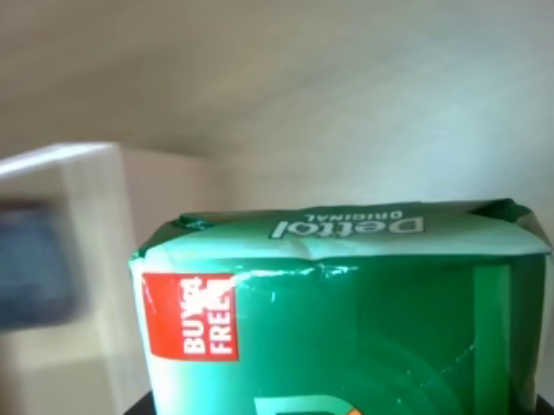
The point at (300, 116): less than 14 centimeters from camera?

No

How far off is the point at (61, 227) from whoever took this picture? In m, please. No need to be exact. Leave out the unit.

0.38

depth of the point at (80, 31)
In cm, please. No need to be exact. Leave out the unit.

38

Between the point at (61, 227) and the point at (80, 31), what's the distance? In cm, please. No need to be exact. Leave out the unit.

13

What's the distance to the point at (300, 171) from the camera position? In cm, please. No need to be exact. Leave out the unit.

32

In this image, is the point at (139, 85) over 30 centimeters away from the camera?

Yes

